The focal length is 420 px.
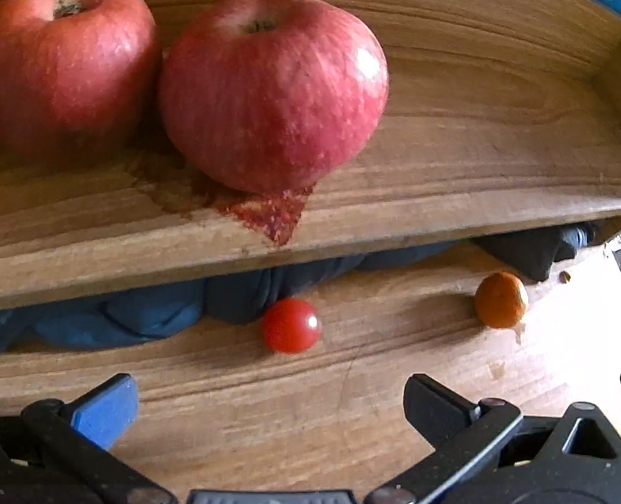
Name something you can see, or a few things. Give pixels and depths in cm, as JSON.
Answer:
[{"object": "tabletop", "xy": [323, 421], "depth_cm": 17.2}, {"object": "cherry tomato", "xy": [291, 324], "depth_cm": 17.1}, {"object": "shelf", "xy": [492, 157], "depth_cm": 17.5}]

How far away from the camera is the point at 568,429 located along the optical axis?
7.6 centimetres

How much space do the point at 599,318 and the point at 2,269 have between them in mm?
332

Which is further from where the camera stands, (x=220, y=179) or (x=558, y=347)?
(x=558, y=347)

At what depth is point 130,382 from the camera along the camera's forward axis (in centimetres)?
11.3

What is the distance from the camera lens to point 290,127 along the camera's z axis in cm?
10.1

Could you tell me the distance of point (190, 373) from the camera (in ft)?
0.553

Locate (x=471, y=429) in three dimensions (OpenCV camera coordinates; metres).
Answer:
(0.035, 0.037, 0.079)

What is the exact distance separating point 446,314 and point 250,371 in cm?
10.7

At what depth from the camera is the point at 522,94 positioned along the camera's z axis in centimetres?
20.7

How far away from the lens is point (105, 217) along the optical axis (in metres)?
0.121

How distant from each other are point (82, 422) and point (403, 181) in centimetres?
13.4

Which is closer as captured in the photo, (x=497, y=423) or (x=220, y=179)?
(x=497, y=423)

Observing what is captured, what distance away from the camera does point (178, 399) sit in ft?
0.533

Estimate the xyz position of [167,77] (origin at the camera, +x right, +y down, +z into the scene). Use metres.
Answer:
(-0.039, -0.049, 0.104)

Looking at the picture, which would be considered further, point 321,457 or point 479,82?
point 479,82

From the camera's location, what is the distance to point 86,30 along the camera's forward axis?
0.293ft

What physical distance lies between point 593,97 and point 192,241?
29.1cm
